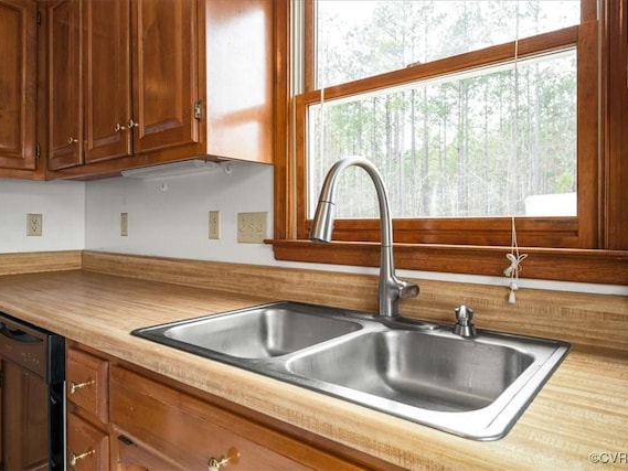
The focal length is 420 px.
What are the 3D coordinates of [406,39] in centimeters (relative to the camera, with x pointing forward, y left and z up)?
(122, -27, 56)

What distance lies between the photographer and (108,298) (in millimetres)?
1357

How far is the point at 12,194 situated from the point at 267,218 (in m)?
1.48

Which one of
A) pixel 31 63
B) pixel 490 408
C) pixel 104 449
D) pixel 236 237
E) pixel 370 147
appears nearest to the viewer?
pixel 490 408

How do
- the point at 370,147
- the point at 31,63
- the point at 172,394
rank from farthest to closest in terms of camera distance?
1. the point at 31,63
2. the point at 370,147
3. the point at 172,394

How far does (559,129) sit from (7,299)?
165cm

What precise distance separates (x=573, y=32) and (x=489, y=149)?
0.29 meters

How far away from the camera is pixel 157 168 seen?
153 cm

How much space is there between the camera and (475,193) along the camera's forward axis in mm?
1095

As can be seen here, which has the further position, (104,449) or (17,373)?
(17,373)

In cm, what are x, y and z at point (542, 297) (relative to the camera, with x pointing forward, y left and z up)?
(92, -49, -13)

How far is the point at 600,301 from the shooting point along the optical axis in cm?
86

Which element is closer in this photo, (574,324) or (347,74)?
(574,324)

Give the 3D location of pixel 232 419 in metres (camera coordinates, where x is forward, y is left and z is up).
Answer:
(0.70, 0.13, -0.30)

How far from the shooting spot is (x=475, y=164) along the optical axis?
1100 millimetres

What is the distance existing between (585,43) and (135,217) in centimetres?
182

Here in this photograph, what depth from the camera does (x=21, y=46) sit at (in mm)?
1821

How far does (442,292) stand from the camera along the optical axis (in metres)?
1.05

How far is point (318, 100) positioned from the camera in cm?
137

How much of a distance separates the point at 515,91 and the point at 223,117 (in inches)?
31.1

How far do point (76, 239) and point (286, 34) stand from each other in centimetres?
166

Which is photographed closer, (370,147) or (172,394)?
(172,394)

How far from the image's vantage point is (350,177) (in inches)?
52.9
